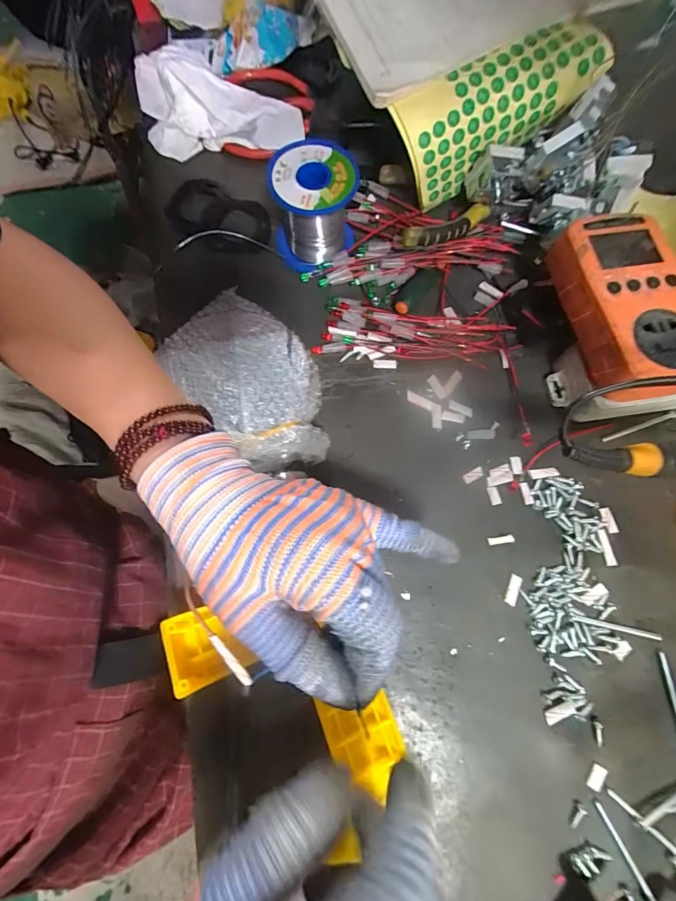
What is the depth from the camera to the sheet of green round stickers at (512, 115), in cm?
30.8
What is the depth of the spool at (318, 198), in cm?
30.5
